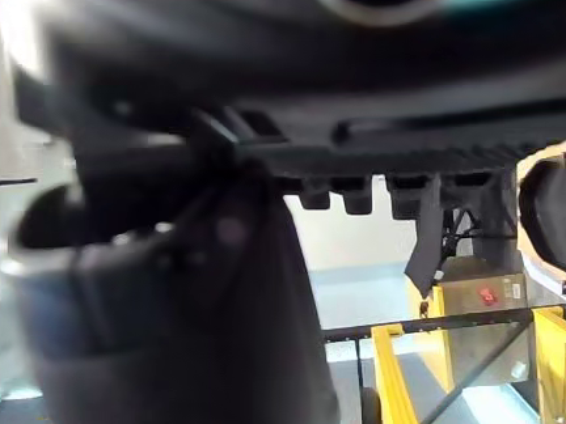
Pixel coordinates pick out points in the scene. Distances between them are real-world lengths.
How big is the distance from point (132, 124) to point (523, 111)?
0.208 ft

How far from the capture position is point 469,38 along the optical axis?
0.05 metres

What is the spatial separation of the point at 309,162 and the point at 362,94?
1.9cm

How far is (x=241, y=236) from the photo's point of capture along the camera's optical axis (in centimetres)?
6.3

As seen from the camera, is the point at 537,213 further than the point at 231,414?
Yes

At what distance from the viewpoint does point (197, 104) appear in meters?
0.07

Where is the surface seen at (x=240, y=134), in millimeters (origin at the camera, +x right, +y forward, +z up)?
(-7, 70, 13)

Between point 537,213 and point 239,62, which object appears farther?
point 537,213

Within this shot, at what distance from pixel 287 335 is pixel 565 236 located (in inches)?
16.22

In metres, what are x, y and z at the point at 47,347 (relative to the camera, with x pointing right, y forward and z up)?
(-0.031, 0.058, -0.018)

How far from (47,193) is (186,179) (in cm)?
2.2

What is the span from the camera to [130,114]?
0.07 metres

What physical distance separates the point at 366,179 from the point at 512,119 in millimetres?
55

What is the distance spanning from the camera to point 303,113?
0.216ft

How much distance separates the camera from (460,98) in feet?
0.20

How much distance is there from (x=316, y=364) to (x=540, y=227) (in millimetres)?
431

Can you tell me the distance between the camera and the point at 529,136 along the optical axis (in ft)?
0.22

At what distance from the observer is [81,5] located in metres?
0.06

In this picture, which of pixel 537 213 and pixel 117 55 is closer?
pixel 117 55

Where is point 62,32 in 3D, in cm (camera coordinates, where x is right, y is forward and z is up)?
(-3.0, 6.1, 2.4)

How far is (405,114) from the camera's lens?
0.213 feet
